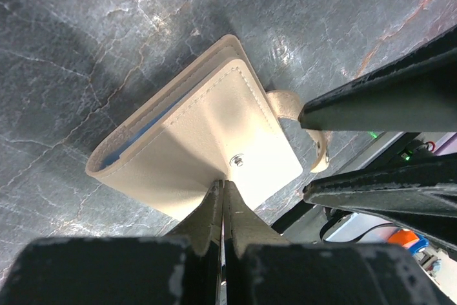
what's the side-to-side gap from the fingers to the wallet
Answer in a sentence. Relative to the jaws, the side-to-side position of the wallet is 0.8 centimetres to the left.
